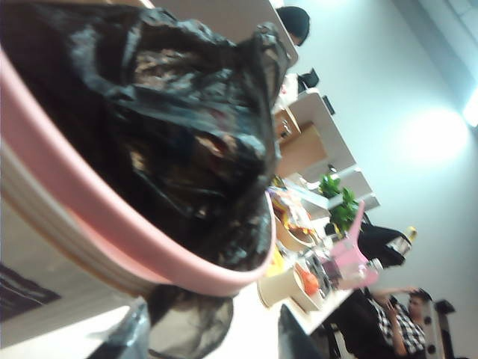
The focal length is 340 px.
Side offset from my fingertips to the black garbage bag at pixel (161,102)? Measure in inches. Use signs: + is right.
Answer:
-1.2
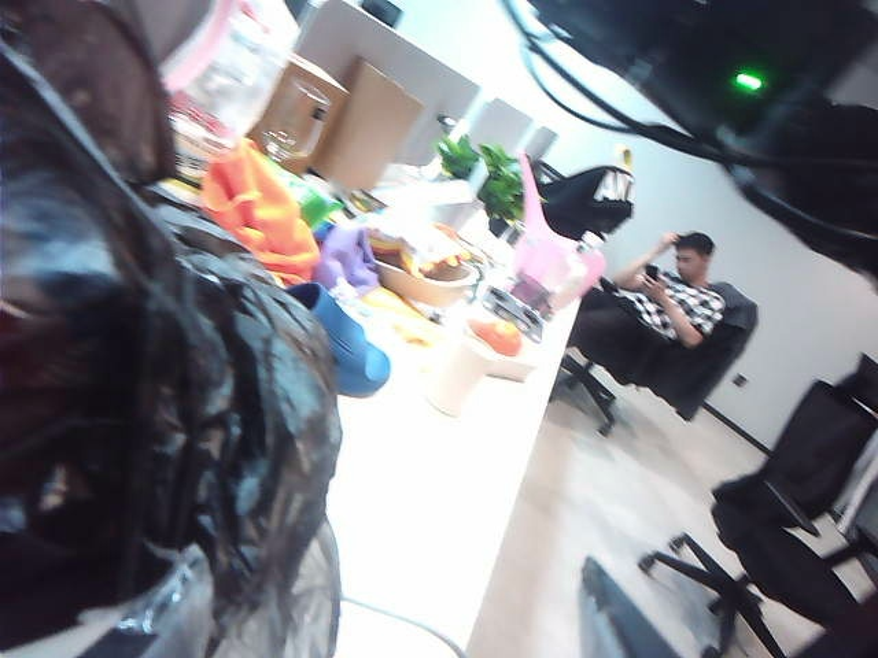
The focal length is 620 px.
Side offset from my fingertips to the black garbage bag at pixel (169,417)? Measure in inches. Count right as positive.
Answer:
-1.9
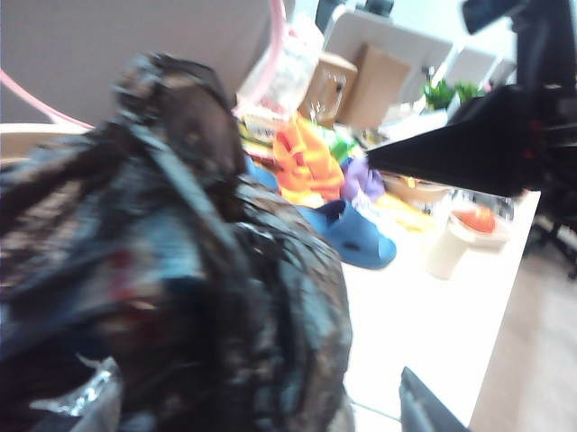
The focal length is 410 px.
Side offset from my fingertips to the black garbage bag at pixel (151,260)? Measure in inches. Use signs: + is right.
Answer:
-1.5
